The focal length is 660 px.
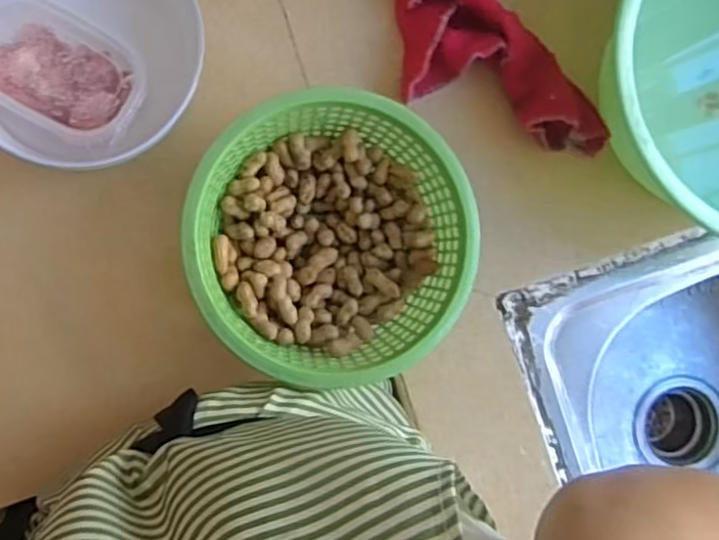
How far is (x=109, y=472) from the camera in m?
0.329

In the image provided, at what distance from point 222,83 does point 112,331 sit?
214mm

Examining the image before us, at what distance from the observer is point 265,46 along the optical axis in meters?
0.522

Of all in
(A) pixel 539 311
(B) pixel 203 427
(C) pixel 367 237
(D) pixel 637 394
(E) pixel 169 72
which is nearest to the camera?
(B) pixel 203 427

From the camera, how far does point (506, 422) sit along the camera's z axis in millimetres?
565

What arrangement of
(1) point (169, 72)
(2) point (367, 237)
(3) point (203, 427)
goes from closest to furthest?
(3) point (203, 427) → (1) point (169, 72) → (2) point (367, 237)

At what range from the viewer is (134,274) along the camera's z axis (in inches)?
19.62

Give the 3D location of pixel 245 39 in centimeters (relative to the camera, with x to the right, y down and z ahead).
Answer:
(-9.2, -18.5, 51.9)

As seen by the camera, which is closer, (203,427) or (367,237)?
(203,427)

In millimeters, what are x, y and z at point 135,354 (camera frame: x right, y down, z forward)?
(-176, 66, 498)

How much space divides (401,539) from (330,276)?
10.58 inches

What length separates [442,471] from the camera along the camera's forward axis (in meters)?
0.284

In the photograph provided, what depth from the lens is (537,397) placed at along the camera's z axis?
0.573m

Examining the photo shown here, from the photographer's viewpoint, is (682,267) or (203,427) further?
(682,267)

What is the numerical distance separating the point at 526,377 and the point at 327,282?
19.3cm

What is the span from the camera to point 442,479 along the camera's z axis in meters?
0.280

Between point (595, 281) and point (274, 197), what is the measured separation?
0.943ft

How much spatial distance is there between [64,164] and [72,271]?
0.100m

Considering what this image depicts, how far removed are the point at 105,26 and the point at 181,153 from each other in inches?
4.24

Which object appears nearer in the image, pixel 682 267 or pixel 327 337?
pixel 327 337

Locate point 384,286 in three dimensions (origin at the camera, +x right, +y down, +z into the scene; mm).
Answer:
(17, 12, 491)

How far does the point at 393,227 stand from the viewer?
49.8 centimetres

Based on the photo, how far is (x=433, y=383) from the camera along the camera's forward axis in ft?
1.806
